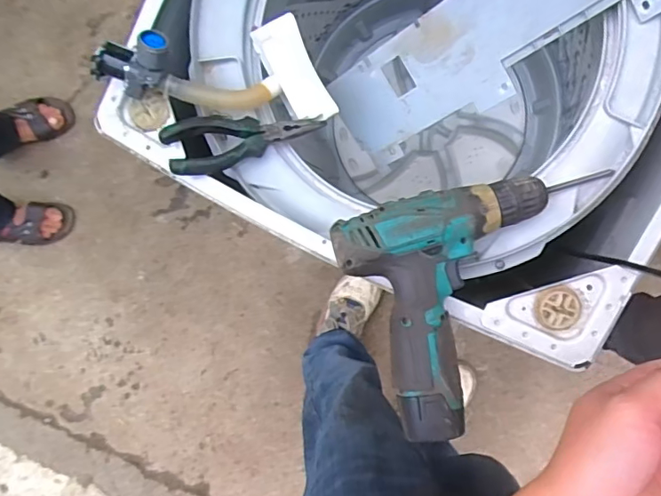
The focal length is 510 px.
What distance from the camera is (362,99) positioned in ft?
1.930

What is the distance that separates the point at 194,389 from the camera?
4.356 feet

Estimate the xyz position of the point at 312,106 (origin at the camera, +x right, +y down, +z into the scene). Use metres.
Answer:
(-0.018, -0.141, 0.513)

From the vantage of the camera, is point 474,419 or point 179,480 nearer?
point 474,419

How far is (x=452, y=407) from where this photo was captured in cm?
40.1

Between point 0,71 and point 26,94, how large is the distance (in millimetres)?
81

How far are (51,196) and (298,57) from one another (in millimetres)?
1061

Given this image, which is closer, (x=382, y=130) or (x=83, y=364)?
(x=382, y=130)

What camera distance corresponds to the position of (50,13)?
1322 mm

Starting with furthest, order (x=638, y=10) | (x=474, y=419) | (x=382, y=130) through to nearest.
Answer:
(x=474, y=419), (x=382, y=130), (x=638, y=10)

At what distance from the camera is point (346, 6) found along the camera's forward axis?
78.9 cm

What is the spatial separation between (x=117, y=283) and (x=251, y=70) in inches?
38.50

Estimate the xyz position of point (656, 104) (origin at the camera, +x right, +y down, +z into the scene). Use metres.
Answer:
(0.293, -0.129, 0.446)

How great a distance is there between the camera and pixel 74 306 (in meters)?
1.363

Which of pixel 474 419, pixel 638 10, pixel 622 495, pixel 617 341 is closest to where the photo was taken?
pixel 622 495

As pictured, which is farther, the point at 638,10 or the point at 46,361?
the point at 46,361

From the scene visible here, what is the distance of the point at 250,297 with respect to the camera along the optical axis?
4.276 feet

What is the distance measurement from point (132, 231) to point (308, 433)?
30.63 inches

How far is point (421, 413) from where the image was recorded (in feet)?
1.326

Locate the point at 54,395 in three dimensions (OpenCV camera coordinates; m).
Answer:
(-0.713, 0.381, 1.374)

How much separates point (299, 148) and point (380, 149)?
0.328m

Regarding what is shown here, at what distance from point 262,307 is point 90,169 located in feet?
1.807

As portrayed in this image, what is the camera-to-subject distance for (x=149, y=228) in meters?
1.328
